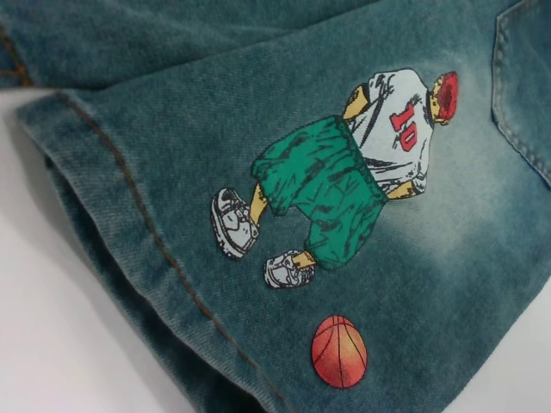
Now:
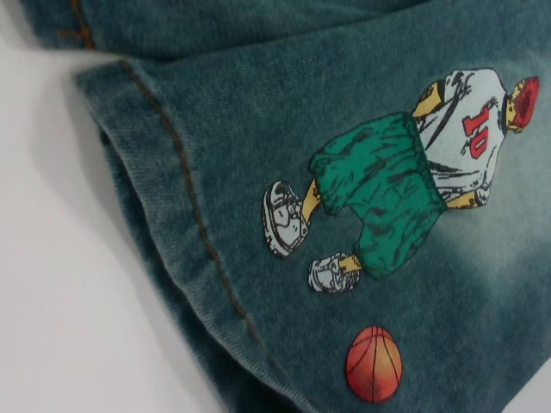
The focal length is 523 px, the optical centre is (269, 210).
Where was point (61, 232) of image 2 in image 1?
[17, 258]
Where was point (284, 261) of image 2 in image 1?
[239, 263]
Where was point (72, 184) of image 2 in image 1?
[23, 212]
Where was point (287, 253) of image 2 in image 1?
[240, 255]
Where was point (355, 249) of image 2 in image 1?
[306, 245]
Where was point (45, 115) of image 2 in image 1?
out of view
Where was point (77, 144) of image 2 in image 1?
[25, 174]
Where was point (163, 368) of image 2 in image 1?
[132, 380]
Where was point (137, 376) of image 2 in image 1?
[106, 390]
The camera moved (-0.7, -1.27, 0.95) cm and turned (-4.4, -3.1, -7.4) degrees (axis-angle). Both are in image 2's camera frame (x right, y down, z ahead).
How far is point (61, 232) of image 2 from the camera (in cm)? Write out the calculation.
Match in image 1: (17, 258)
Lens distortion: small
Corrected for the turn = (17, 258) rotated by (4.4, 3.1, 7.4) degrees = (50, 187)
Parallax in y = 187 − 232 = -45 px
Pixels from centre = 187 − 210 = -23 px
Depth = (focal length × move down − pixels from centre × move ahead) ÷ parallax = (523 × (-1.27) − (-23) × 0.95) ÷ (-45) = (-664.21 − (-21.85)) ÷ (-45) = -642.36 ÷ (-45) = 14.3 cm
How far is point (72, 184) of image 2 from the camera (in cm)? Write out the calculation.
Match in image 1: (23, 212)
Lens distortion: small
Corrected for the turn = (23, 212) rotated by (4.4, 3.1, 7.4) degrees = (60, 143)
Parallax in y = 143 − 184 = -41 px
Pixels from centre = 143 − 210 = -67 px
Depth = (focal length × move down − pixels from centre × move ahead) ÷ parallax = (523 × (-1.27) − (-67) × 0.95) ÷ (-41) = (-664.21 − (-63.65)) ÷ (-41) = -600.56 ÷ (-41) = 14.6 cm
